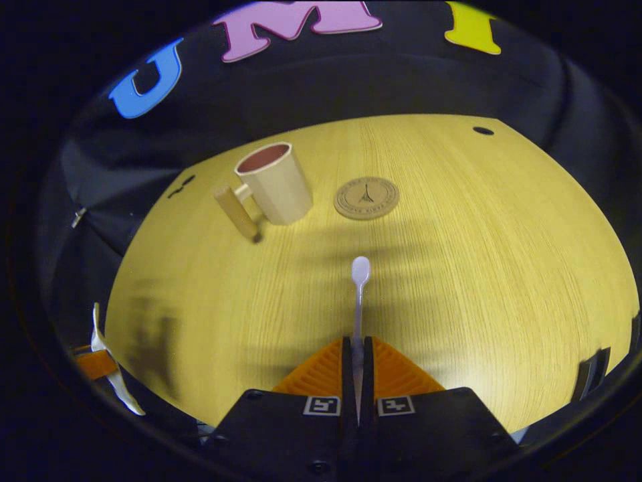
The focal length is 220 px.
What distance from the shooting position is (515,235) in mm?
176

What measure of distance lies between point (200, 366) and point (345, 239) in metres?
0.26

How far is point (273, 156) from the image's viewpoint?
271 mm

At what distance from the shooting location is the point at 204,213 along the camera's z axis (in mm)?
380

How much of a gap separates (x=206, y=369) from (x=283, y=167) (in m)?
0.28

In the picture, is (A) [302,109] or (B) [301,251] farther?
(A) [302,109]

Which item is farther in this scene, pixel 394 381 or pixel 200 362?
pixel 200 362

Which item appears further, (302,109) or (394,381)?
(302,109)

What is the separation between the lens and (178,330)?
0.23m

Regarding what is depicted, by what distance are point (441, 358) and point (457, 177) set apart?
276 millimetres

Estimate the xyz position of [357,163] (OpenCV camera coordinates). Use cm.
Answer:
(5.9, -15.2, 34.3)

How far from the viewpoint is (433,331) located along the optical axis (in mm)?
153

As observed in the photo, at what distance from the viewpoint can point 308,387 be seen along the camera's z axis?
0.254 ft

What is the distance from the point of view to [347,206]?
0.909ft

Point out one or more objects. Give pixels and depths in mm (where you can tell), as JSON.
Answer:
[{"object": "cup", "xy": [274, 184], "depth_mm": 232}, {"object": "table", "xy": [488, 268], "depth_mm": 169}, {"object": "toothbrush", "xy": [359, 294]}]

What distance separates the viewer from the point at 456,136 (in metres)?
0.34

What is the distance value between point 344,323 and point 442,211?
18.6 centimetres

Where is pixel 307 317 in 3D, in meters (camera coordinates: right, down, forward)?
(-0.015, 0.084, 0.198)
